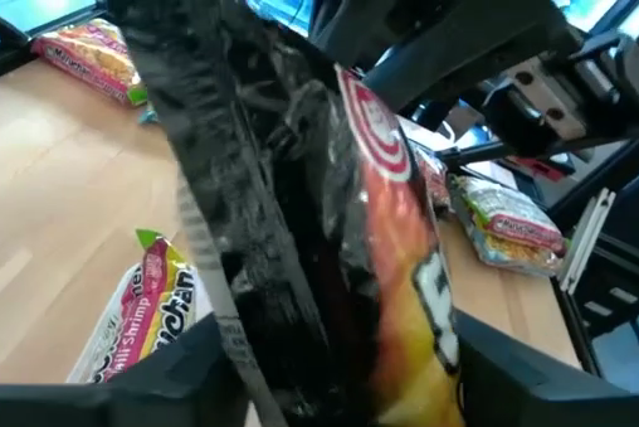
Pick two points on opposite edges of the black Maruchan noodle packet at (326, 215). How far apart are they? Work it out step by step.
Real size ≈ 4.0 cm
Edge pixels: (194, 258), (423, 185)
Apparent size = √((423 − 194)² + (258 − 185)²) = 240 px
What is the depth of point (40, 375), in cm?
25.5
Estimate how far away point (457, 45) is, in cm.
12.1
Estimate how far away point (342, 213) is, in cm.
5.9
